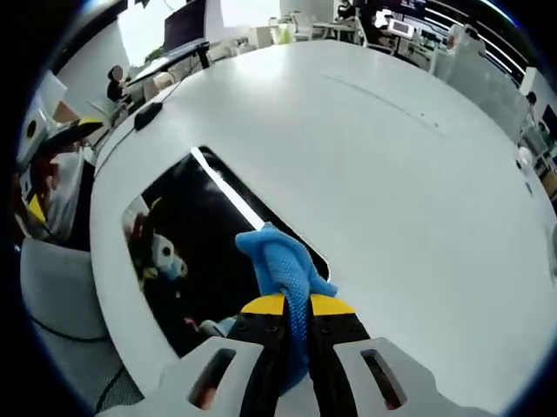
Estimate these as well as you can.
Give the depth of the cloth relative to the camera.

approx. 11.5 centimetres

